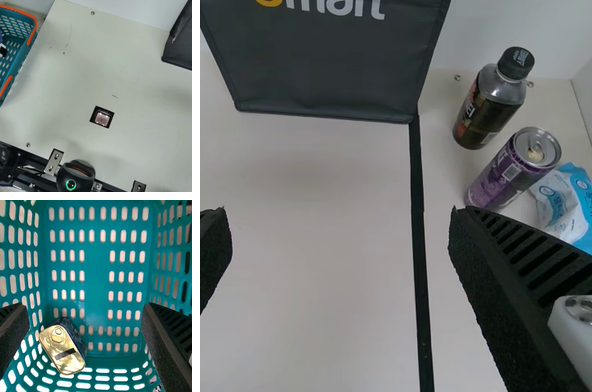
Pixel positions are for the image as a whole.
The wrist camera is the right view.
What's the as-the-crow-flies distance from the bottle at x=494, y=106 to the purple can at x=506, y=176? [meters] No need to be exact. roughly 0.11 m
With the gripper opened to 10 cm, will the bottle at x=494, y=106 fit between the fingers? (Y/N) Y
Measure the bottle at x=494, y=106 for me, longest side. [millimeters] roughly 164 mm
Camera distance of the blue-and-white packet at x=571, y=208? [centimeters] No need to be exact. roughly 43 cm
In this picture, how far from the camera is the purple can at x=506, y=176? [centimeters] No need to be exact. roughly 38 cm
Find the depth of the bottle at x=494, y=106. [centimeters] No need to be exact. roughly 43 cm
